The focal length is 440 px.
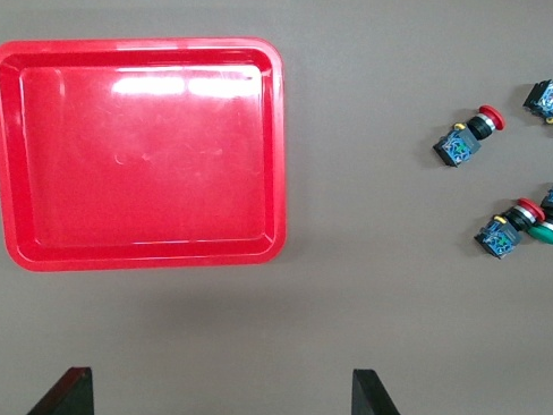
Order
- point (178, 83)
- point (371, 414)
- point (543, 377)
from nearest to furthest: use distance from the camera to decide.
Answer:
point (371, 414), point (178, 83), point (543, 377)

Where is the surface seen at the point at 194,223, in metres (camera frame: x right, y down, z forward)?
(-0.105, 0.021, 0.555)

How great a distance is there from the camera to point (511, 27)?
1.853 ft

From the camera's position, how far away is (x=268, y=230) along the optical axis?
55.9 cm

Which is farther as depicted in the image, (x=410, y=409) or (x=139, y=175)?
(x=410, y=409)

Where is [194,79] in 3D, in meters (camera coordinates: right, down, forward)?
(-0.099, -0.154, 0.526)

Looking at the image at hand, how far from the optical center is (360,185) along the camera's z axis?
22.52 inches

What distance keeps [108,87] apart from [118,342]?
0.33 m

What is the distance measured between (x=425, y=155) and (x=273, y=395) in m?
0.38

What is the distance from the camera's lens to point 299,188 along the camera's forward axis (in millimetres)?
564

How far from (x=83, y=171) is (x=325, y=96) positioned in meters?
0.31

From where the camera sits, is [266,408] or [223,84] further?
[266,408]

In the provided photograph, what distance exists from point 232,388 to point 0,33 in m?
0.54

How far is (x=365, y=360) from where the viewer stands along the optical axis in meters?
0.61

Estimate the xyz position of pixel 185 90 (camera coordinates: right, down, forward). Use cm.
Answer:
(-11.1, -14.2, 52.7)

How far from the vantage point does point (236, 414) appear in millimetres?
608

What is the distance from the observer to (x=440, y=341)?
0.62 meters

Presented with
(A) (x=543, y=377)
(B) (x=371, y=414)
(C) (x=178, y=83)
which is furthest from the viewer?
(A) (x=543, y=377)

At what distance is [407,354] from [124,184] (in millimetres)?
447

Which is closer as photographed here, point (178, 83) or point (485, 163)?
point (178, 83)

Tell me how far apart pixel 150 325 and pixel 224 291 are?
110mm

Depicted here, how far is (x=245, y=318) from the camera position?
58.6 cm

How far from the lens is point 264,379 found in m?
0.60
